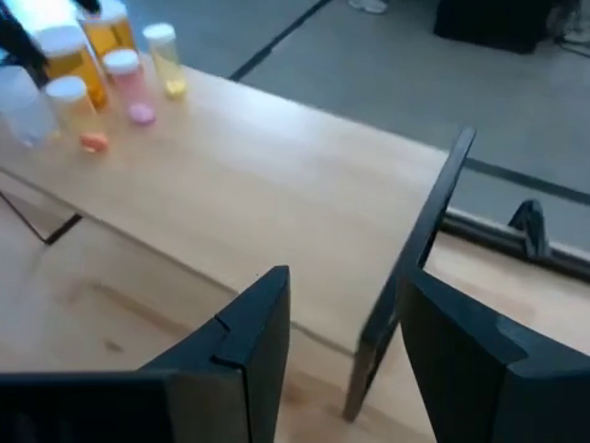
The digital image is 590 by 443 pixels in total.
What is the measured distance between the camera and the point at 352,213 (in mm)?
295

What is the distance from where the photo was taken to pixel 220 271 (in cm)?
26.9

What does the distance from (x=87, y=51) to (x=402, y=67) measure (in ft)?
7.007

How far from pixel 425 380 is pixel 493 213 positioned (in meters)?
1.633

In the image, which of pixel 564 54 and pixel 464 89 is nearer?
pixel 464 89

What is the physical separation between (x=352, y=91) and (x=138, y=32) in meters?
1.463

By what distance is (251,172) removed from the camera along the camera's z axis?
326 mm

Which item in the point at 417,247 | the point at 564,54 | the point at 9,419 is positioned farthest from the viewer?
the point at 564,54

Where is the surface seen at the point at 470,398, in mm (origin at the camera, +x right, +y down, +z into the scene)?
(30, 30, 67)

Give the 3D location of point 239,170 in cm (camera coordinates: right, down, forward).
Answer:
(-4.5, -4.2, 32.9)

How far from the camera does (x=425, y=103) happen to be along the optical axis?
1.990 m

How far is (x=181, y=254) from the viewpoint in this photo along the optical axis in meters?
0.279

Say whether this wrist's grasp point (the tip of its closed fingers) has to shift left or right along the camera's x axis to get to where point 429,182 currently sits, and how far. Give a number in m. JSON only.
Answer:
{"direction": "right", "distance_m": 0.090}

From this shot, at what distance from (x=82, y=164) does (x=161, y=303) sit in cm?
15.8

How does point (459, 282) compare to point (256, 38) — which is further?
point (256, 38)

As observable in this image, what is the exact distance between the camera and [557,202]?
60.91 inches

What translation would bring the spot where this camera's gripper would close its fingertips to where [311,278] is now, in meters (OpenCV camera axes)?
(-0.005, 0.020, 0.153)

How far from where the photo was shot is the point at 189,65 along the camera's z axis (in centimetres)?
228.1

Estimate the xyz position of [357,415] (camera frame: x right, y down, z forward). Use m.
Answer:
(0.052, 0.162, 0.333)

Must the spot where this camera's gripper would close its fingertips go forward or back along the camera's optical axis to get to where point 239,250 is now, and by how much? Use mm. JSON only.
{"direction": "forward", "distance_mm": 171}

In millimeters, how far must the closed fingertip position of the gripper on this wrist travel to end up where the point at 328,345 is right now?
143

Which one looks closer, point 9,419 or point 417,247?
point 9,419

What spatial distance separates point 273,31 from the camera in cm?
249.7

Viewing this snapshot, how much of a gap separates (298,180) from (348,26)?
2.519 metres

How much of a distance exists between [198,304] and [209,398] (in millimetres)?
384

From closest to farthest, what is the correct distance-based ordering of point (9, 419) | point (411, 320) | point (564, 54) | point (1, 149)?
point (9, 419)
point (411, 320)
point (1, 149)
point (564, 54)

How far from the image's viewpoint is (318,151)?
0.339 meters
